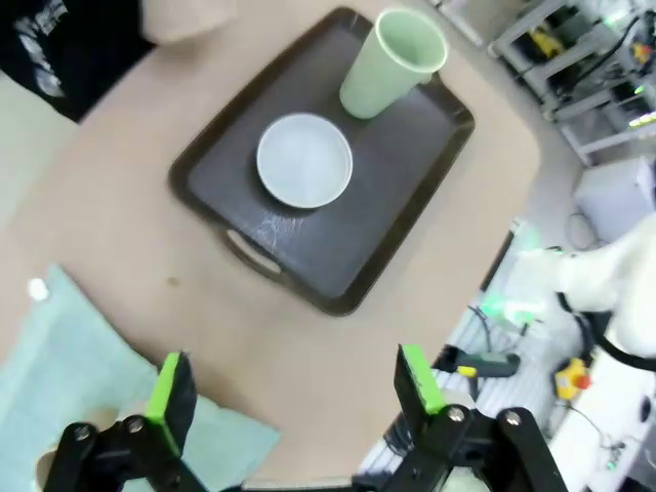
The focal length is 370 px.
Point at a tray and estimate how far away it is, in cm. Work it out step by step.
Location: (399, 195)
Opposite edges: (242, 90), (412, 226)
Span in pixels = sqrt((412 - 242)^2 + (226 - 90)^2) = 218 px
Actual span: about 28.7 cm
Distance from the camera = focal length * actual span / span in pixels = 370 * 28.7 / 218 = 48.7 cm
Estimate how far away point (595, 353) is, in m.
0.769
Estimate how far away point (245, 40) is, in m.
0.471
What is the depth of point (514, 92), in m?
1.811
